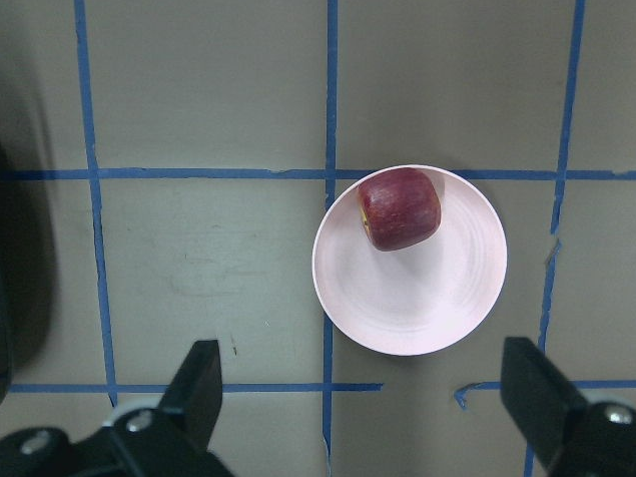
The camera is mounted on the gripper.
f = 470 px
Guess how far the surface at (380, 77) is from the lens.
From the lens, the surface at (380, 77) is about 462 mm away.
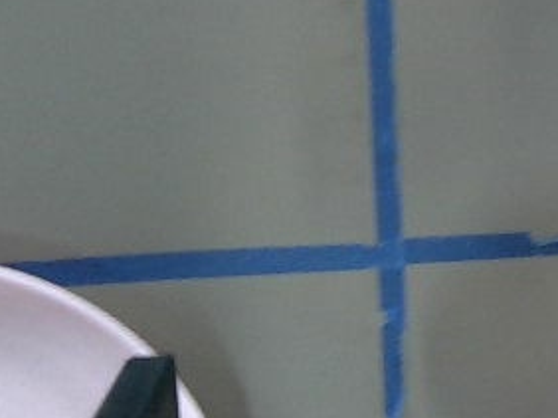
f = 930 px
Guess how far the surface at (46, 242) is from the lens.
From the lens, the surface at (46, 242) is about 324 mm away.
